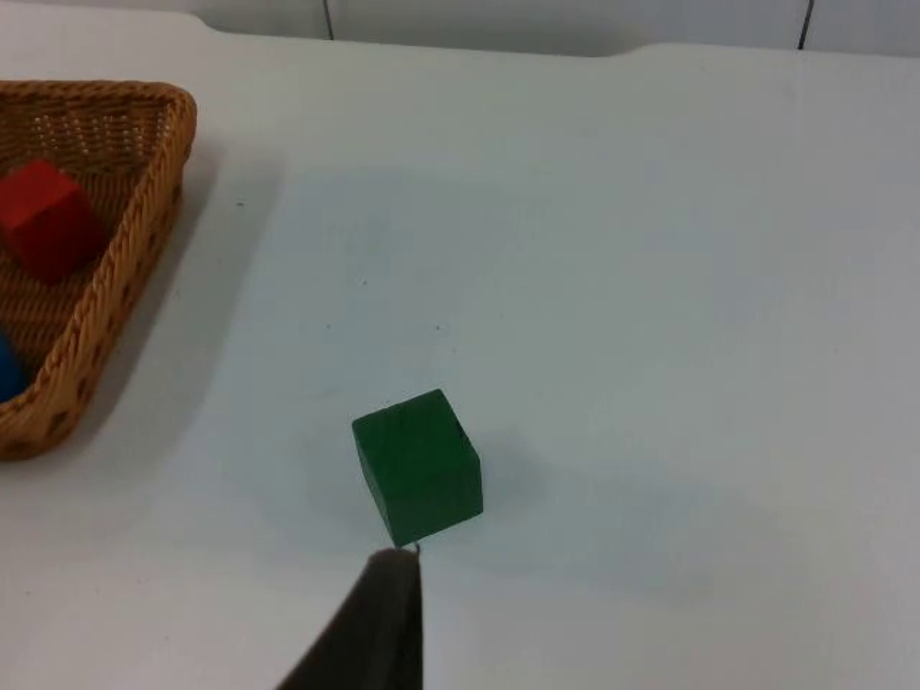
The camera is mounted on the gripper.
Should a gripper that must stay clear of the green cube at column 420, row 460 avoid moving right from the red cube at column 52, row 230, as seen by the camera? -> Yes
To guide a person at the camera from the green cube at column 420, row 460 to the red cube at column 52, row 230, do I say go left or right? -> Left
